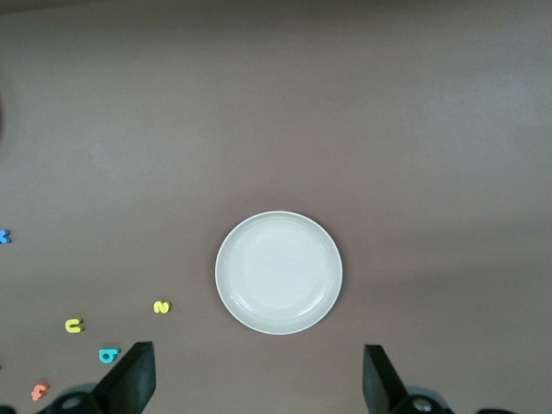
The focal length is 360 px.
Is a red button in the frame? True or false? False
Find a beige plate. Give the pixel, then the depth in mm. (279, 271), 576 mm
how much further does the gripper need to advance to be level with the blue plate I'd need a view that shows the blue plate, and this one doesn't.
